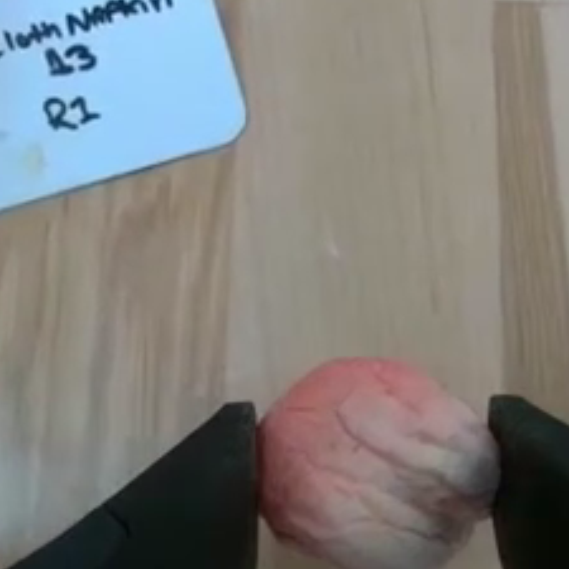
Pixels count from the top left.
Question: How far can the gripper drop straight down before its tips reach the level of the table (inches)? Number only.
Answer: 0.7

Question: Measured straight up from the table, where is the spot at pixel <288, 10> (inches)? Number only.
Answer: 0.0

